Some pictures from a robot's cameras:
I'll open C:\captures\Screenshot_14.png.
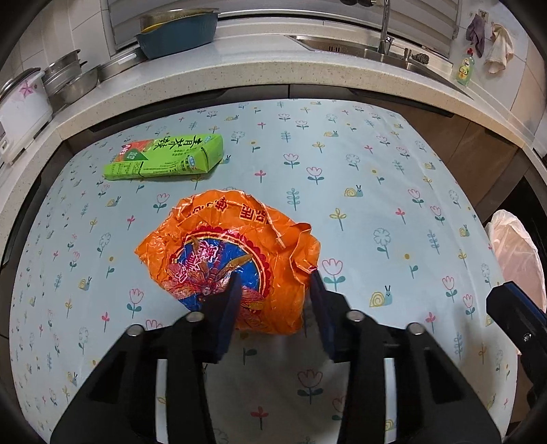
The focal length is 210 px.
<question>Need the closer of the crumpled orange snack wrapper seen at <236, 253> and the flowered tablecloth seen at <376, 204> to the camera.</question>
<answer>The crumpled orange snack wrapper</answer>
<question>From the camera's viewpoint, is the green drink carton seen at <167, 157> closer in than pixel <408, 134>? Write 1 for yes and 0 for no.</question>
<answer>1</answer>
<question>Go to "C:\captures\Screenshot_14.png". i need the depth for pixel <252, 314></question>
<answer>4.4 inches</answer>
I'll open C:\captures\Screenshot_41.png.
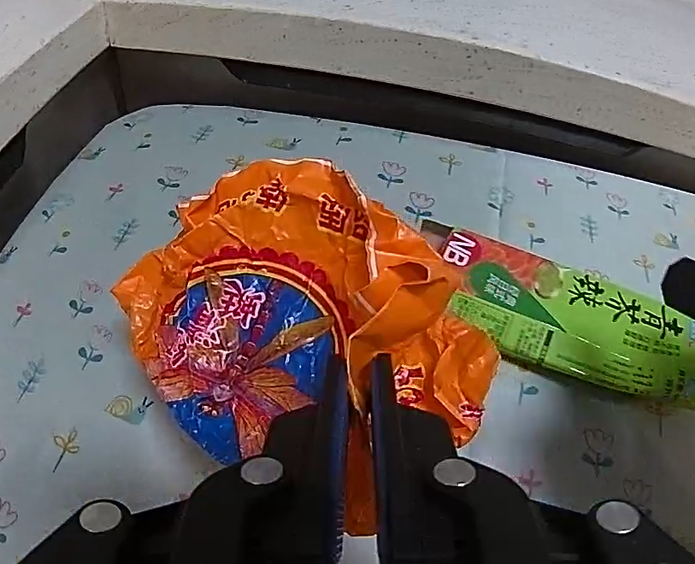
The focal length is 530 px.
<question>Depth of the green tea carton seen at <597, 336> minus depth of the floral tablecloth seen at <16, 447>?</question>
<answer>1.2 inches</answer>
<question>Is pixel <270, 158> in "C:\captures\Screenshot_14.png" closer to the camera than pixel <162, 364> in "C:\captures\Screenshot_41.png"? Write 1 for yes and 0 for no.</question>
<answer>0</answer>
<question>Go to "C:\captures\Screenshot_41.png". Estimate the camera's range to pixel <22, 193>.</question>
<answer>11.1 inches</answer>
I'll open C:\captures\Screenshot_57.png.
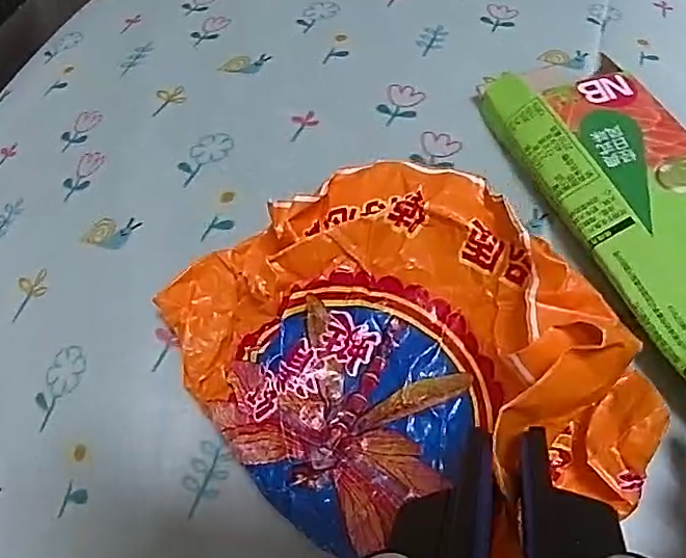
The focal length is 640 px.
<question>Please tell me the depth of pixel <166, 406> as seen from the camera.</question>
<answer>6.8 inches</answer>
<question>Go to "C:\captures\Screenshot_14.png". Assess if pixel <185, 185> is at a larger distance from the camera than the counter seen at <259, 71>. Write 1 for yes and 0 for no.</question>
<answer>0</answer>
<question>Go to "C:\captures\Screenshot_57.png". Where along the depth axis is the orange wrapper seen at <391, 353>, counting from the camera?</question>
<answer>5.2 inches</answer>
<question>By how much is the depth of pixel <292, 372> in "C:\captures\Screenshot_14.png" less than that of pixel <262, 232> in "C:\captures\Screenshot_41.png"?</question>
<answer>1.7 inches</answer>
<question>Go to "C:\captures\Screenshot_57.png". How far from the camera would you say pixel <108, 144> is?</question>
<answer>9.5 inches</answer>
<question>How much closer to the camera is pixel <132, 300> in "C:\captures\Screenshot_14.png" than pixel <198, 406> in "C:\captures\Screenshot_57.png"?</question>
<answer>1.7 inches</answer>
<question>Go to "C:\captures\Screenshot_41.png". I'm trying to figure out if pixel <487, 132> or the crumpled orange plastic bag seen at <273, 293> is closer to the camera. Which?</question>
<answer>The crumpled orange plastic bag seen at <273, 293></answer>
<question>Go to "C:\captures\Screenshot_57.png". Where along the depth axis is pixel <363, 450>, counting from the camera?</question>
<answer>5.2 inches</answer>
